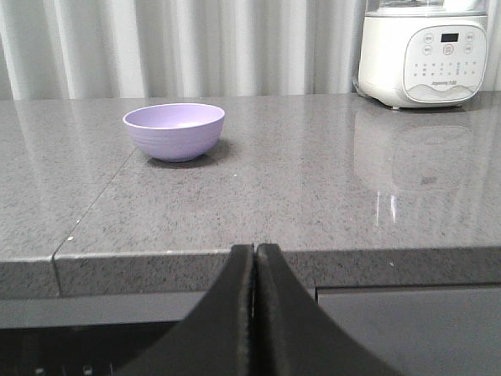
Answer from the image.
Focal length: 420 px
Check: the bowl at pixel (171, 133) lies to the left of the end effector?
Yes
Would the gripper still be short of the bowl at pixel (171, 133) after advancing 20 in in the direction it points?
No
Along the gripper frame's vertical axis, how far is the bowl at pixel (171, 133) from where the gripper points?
2.6 in down
